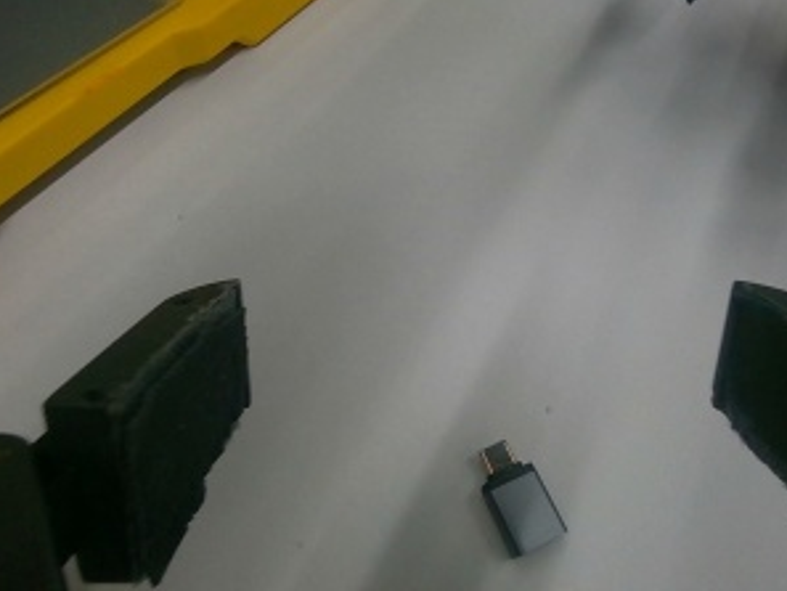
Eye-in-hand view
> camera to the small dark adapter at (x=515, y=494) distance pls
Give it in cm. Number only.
14
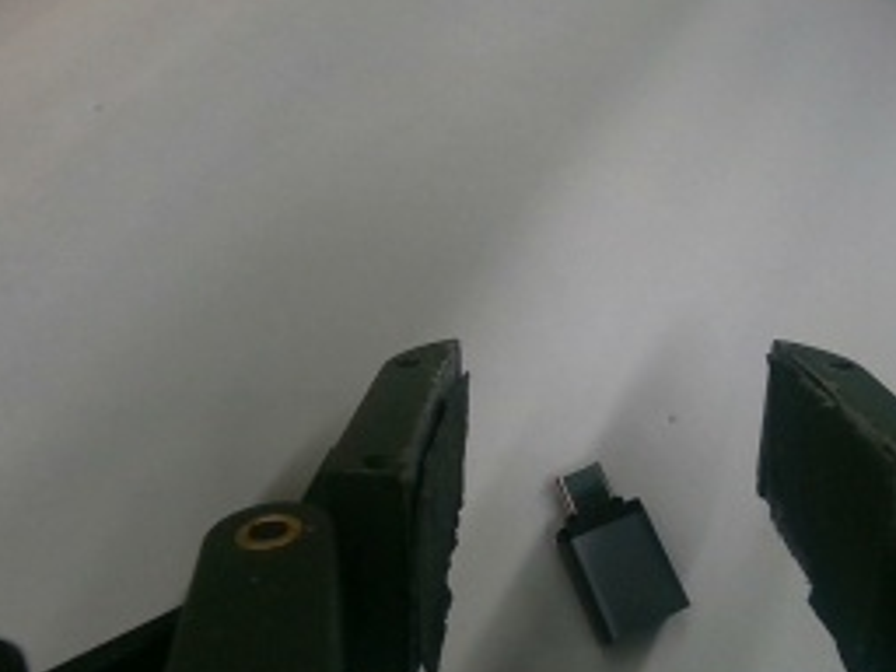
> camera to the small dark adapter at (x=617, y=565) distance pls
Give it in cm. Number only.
12
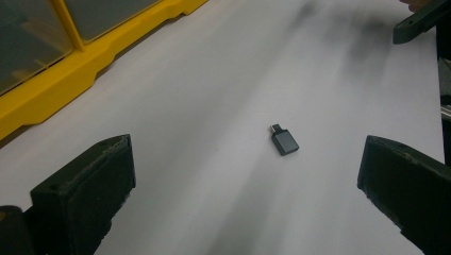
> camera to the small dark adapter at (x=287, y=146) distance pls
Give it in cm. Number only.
18
